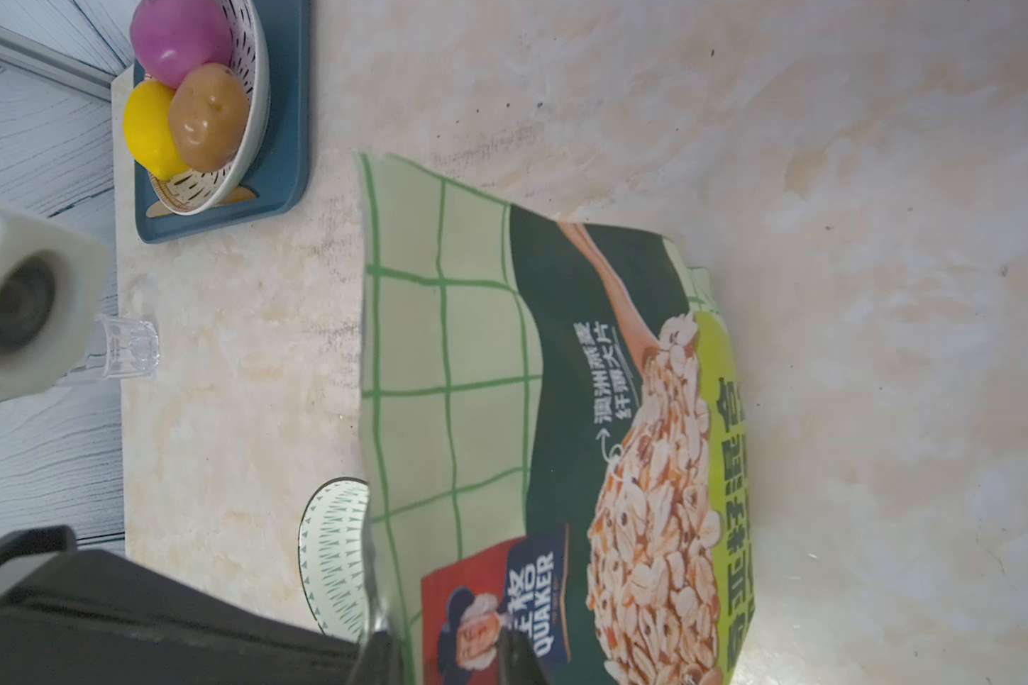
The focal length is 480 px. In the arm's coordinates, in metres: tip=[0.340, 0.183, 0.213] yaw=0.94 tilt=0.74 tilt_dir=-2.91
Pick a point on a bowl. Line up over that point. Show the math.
Bowl: pixel (335, 557)
Spot straight below the gripper: (500, 604)
Gap right in the picture ≈ -0.223 m
Gap up in the picture ≈ -0.087 m (measured parallel to the ground, though from here the point appears above the landing spot)
Picture right, in the arm's axes = (cos(yaw), sin(yaw)) = (cos(0.94), sin(0.94)) = (0.590, 0.808)
Picture up, in the arm's axes = (-sin(yaw), cos(yaw)) = (-0.808, 0.590)
Move = gap right * picture right + gap up * picture up = -0.223 * (0.590, 0.808) + (-0.087) * (-0.808, 0.590) = (-0.061, -0.232) m
New position = tip + move = (0.340, 0.183) + (-0.061, -0.232) = (0.279, -0.049) m
Distance to move = sqrt((-0.061)^2 + (-0.232)^2) = 0.240 m
Lined up before moving (within 0.02 m)? 0.240 >= 0.02, so no
